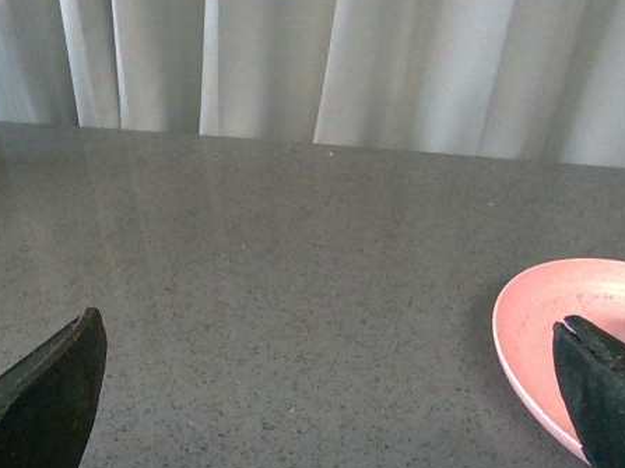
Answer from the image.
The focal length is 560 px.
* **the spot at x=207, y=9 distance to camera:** 629 millimeters.
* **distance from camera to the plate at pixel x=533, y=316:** 460 millimeters.
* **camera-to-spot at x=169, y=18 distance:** 669 millimeters.
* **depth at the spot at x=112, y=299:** 466 millimeters.
